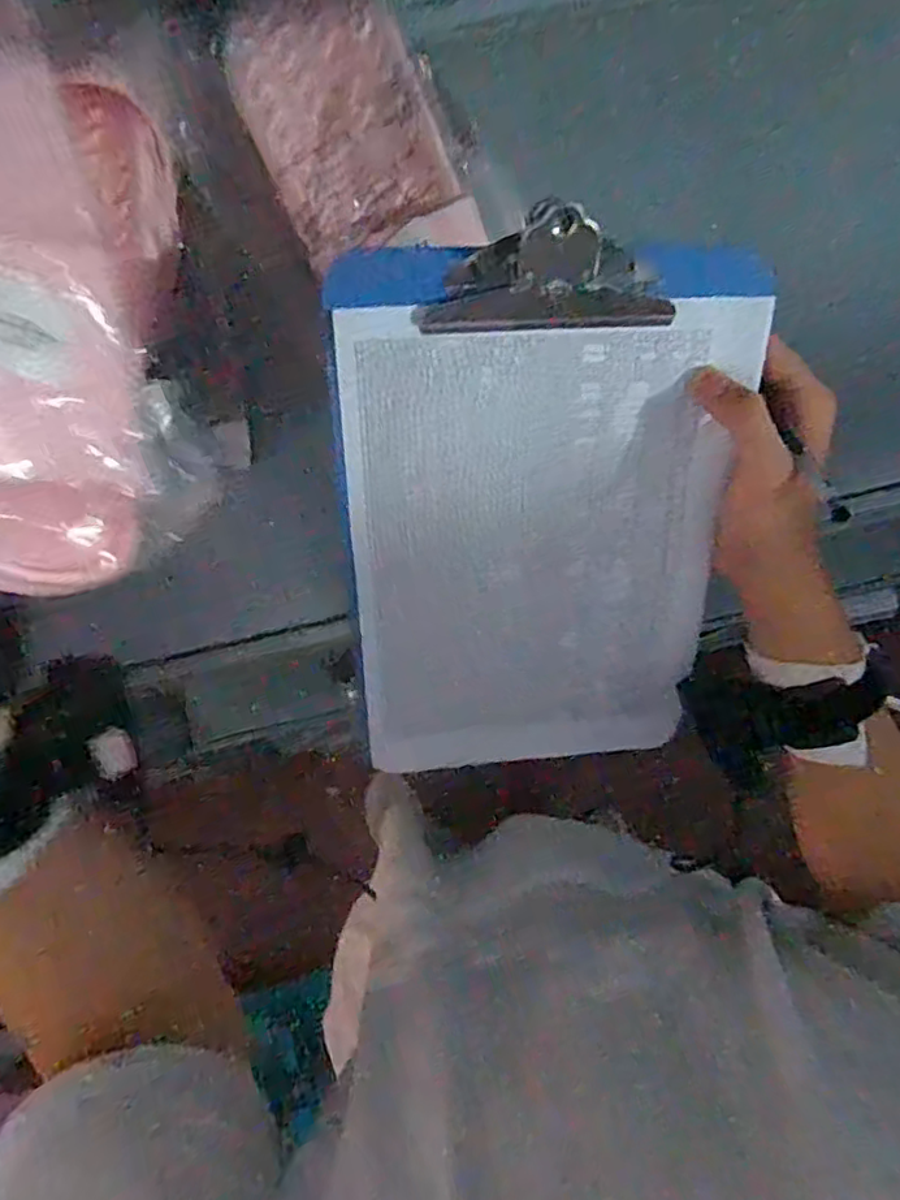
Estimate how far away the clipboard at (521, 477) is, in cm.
41.2
